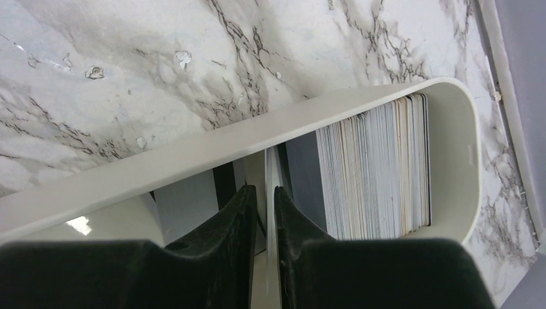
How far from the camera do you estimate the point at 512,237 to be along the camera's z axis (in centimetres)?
34.0

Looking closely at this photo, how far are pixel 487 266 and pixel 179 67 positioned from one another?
394 millimetres

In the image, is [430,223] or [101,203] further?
[430,223]

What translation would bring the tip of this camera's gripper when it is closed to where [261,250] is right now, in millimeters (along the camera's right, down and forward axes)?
(-4, 43, 34)

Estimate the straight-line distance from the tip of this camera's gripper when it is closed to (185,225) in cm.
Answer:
5.8

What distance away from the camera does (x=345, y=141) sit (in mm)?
143

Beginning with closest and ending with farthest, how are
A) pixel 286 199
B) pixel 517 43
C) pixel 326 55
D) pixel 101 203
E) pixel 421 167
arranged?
1. pixel 101 203
2. pixel 286 199
3. pixel 421 167
4. pixel 326 55
5. pixel 517 43

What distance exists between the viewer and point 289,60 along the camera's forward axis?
185 mm

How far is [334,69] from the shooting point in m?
0.200

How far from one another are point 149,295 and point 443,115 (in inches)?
6.80

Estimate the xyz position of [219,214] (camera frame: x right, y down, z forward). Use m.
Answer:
(-0.020, 0.021, 0.102)

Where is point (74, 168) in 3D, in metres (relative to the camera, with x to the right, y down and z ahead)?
(-0.105, 0.007, 0.145)

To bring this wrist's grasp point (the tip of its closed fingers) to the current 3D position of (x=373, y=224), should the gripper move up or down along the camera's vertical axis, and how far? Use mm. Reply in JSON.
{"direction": "down", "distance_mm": 20}

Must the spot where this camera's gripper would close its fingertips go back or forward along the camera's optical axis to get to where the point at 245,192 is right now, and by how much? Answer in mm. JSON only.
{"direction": "back", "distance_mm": 19}

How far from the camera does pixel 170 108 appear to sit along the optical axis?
0.160 meters

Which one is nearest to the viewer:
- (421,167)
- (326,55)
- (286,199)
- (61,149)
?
(286,199)

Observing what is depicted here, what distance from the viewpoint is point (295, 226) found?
88mm

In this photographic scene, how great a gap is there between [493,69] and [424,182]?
194 millimetres

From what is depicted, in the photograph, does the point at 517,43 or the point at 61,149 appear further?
the point at 517,43

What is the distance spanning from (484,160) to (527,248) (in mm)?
171

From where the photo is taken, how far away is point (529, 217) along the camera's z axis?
13.83 inches

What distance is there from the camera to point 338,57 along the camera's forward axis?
7.86 inches

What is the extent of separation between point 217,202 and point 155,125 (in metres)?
0.058

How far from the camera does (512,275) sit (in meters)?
0.354

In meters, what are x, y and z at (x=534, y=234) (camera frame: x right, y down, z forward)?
(0.342, 0.103, 0.364)

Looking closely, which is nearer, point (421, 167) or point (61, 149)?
point (61, 149)

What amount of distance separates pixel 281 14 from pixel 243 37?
30 millimetres
